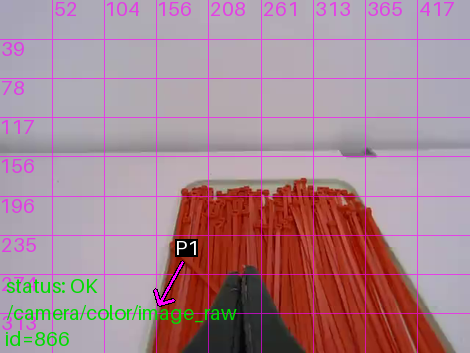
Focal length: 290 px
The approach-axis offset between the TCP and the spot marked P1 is 13cm.
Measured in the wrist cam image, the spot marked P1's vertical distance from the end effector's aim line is 16cm down.
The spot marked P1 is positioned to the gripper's left.
